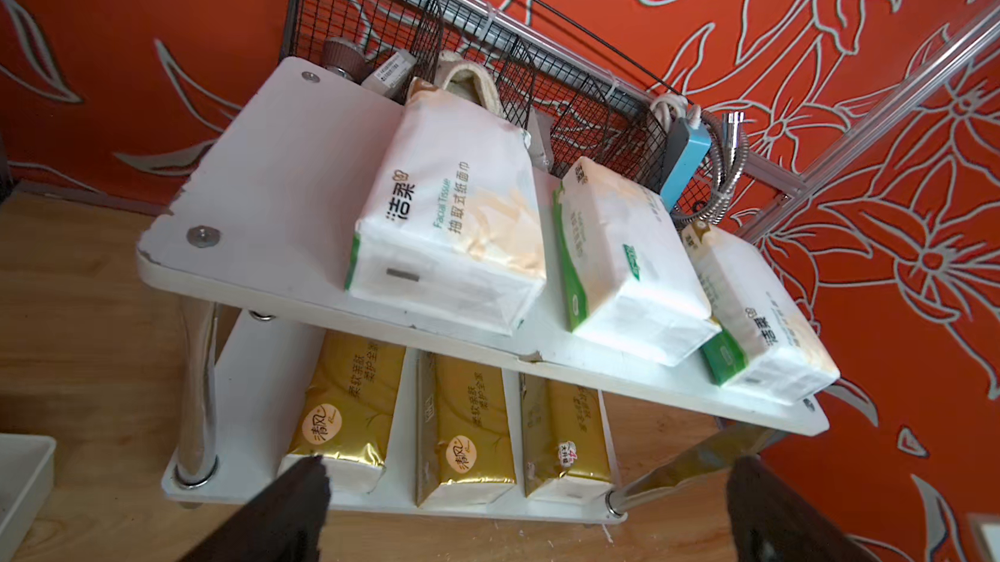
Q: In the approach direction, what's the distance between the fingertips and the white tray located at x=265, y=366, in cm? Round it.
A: about 26 cm
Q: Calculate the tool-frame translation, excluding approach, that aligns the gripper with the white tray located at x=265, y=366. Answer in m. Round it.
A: 0.27 m to the left / 0.21 m down
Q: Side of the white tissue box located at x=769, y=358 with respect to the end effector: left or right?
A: right
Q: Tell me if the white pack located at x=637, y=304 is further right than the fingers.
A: yes
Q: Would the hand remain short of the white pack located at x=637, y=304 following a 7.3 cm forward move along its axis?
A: yes
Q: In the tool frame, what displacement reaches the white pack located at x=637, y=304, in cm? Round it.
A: 7 cm to the right / 5 cm down / 13 cm forward
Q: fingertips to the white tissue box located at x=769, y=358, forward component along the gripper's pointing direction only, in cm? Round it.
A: about 15 cm
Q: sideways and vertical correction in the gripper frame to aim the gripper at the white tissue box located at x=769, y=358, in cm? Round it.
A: 17 cm to the right / 10 cm down
